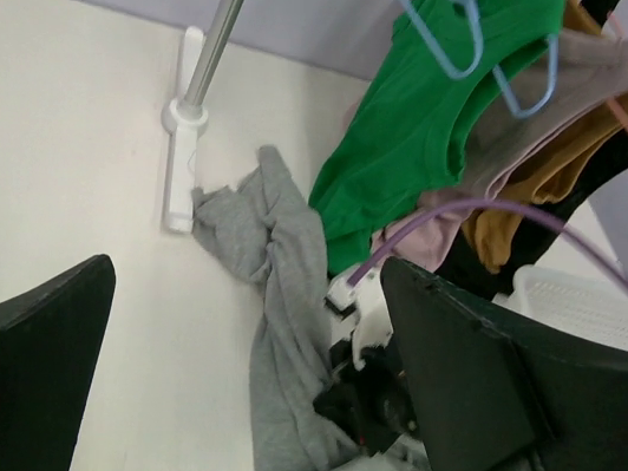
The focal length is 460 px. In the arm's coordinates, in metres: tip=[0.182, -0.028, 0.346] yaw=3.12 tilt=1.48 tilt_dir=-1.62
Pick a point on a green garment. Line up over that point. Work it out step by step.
Green garment: pixel (399, 150)
Spot straight below the gripper: (134, 432)
Offset right in the picture ≈ 0.232 m
Offset up in the picture ≈ 0.282 m
Picture right, in the arm's axes = (cos(yaw), sin(yaw)) = (cos(3.12), sin(3.12)) = (-1.000, 0.022)
Picture up, in the arm's axes = (-sin(yaw), cos(yaw)) = (-0.022, -1.000)
Move = offset right × picture right + offset up × picture up = 0.232 × (-1.000, 0.022) + 0.282 × (-0.022, -1.000) = (-0.238, -0.277) m
Goal = tip + move = (0.182, -0.028) + (-0.238, -0.277) = (-0.056, -0.305) m
Distance to move = √((-0.238)² + (-0.277)²) = 0.365 m
Lined up before the move (within 0.02 m)? 0.365 ≥ 0.02, so no
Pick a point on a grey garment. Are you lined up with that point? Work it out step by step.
Grey garment: pixel (260, 228)
Spot straight below the gripper: (134, 432)
Offset right in the picture ≈ 0.117 m
Offset up in the picture ≈ 0.242 m
Picture right, in the arm's axes = (cos(yaw), sin(yaw)) = (cos(3.12), sin(3.12)) = (-1.000, 0.022)
Picture up, in the arm's axes = (-sin(yaw), cos(yaw)) = (-0.022, -1.000)
Move = offset right × picture right + offset up × picture up = 0.117 × (-1.000, 0.022) + 0.242 × (-0.022, -1.000) = (-0.122, -0.239) m
Goal = tip + move = (0.182, -0.028) + (-0.122, -0.239) = (0.060, -0.267) m
Distance to move = √((-0.122)² + (-0.239)²) = 0.268 m
Lined up (within 0.02 m)? 0.268 ≥ 0.02, so no
